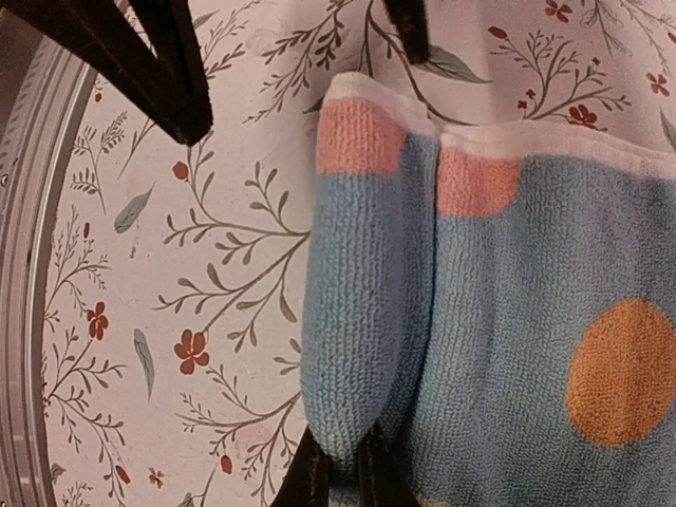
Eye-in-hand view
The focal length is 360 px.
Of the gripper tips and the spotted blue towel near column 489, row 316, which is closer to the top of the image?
The spotted blue towel near column 489, row 316 is nearer the top of the image than the gripper tips.
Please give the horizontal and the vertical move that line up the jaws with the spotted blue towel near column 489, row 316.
Lining the jaws up with the spotted blue towel near column 489, row 316 requires a translation of 41 mm right and 30 mm up.
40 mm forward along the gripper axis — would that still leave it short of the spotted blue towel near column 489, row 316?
No
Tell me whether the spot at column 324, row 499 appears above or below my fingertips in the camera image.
The spot at column 324, row 499 appears below the fingertips in the camera image.
